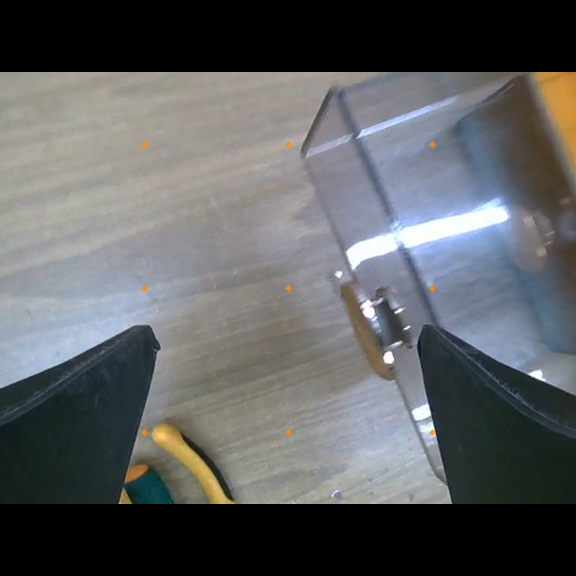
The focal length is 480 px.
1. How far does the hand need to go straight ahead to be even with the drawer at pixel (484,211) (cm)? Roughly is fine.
~15 cm
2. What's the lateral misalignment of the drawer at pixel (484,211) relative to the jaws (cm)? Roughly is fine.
right 12 cm
